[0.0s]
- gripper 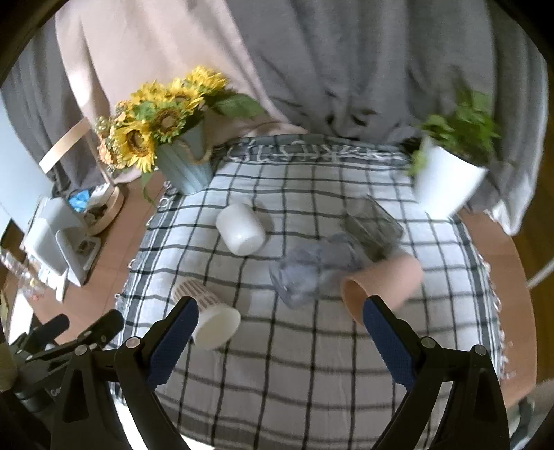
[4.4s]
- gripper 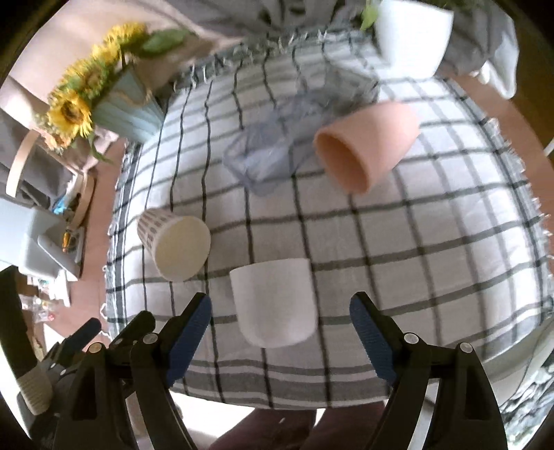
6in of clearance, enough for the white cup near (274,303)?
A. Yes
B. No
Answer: A
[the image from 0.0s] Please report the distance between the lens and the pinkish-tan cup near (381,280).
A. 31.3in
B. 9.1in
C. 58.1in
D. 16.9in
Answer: B
